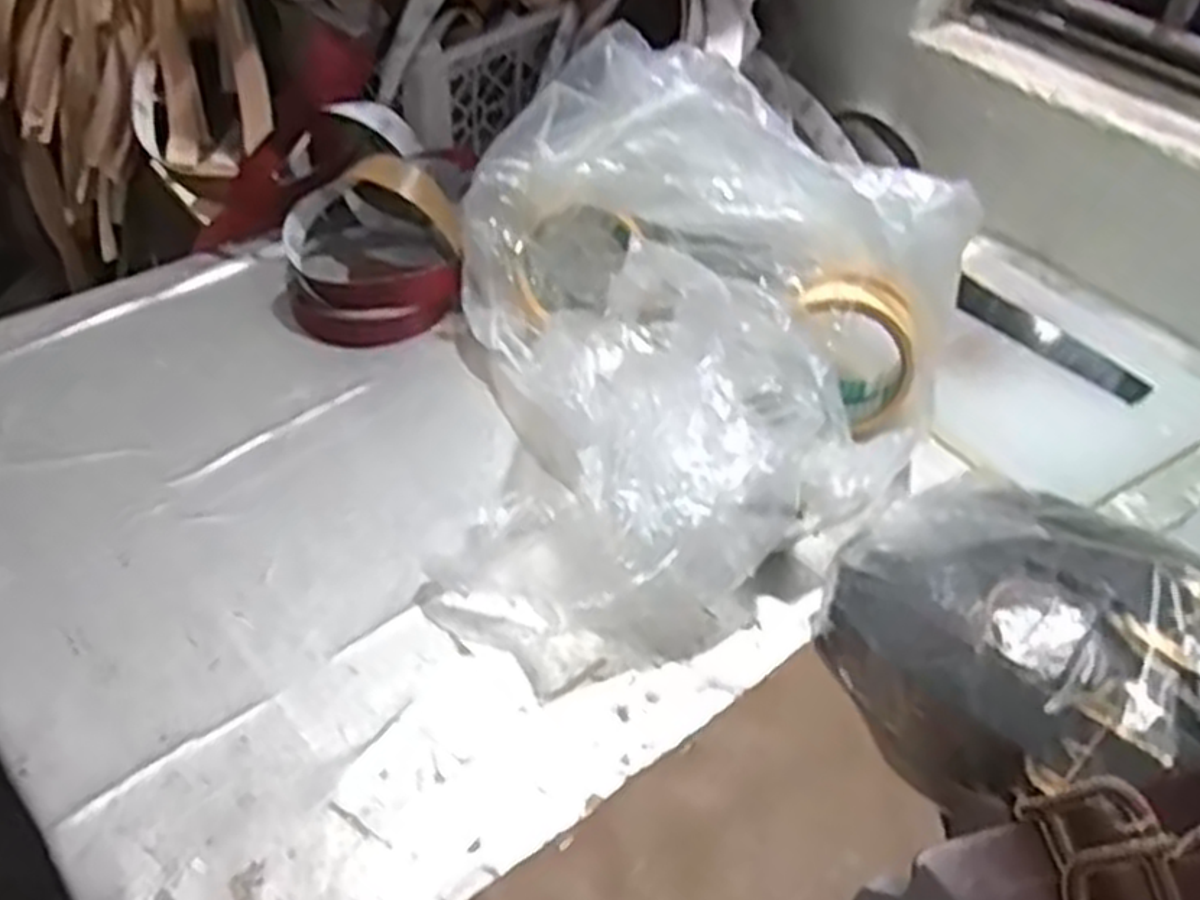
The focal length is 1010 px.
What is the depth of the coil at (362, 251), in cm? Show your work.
Edges: (375, 153), (373, 348)
Physical size ≈ 13.3 cm
Apparent size = √((375 - 373)² + (348 - 153)²) = 195 px
Distance = focal length · physical size / apparent size = 1010 · 13.3 / 195 = 68.9 cm
